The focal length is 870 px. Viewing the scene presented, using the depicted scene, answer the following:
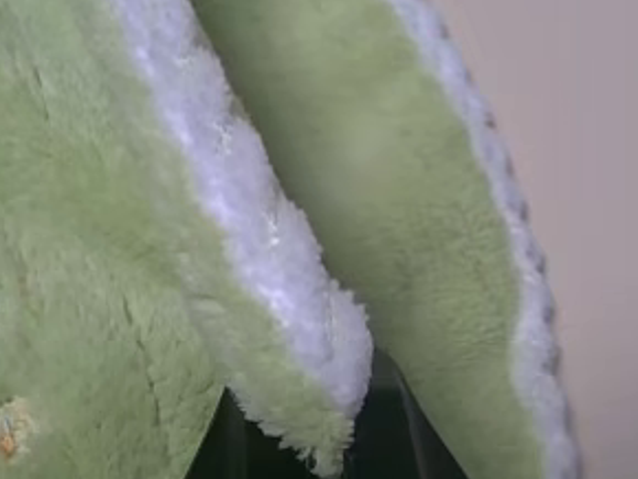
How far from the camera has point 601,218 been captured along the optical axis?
18.0 centimetres

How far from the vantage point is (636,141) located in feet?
0.613

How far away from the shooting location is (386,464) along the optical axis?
3.79 inches

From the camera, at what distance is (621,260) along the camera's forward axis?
0.177 metres
